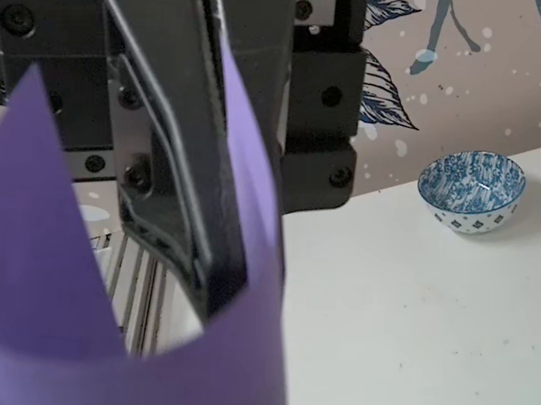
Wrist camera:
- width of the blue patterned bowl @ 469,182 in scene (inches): 5
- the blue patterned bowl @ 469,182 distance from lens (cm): 67
